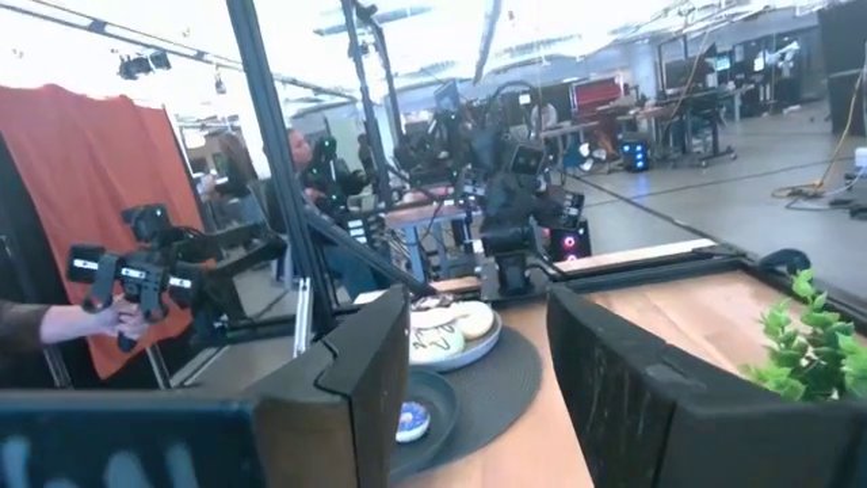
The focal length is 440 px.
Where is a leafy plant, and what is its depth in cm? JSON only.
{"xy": [814, 372], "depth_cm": 24.5}
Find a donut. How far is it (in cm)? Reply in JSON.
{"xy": [413, 424], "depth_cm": 45.0}
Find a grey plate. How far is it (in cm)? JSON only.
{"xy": [477, 347], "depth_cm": 58.3}
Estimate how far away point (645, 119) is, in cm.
450.1
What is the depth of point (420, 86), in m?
4.28
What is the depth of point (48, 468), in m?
0.04
